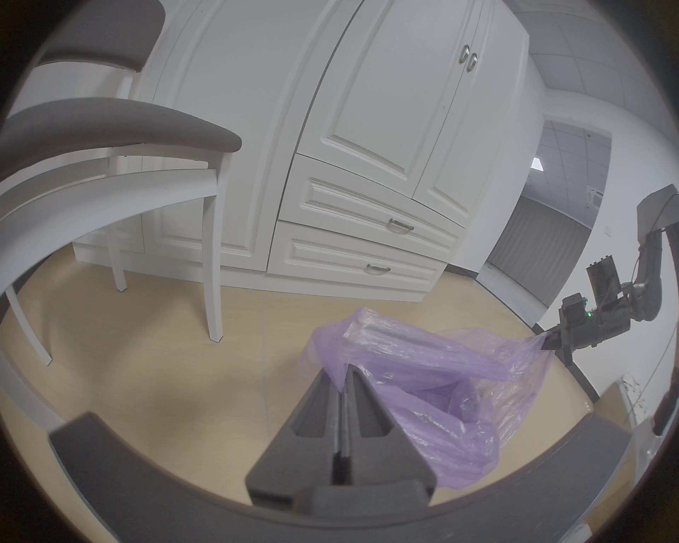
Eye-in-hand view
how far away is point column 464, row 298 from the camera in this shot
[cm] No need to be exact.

About 129cm.

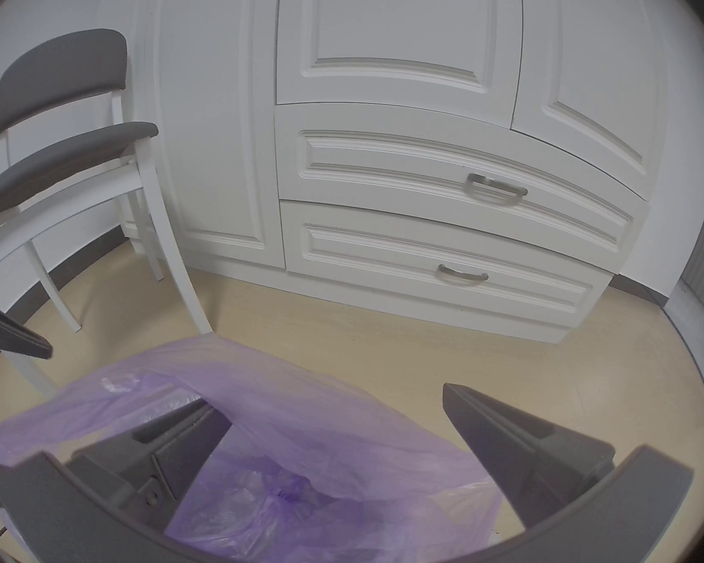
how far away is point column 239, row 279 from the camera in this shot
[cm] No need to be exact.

About 61cm.

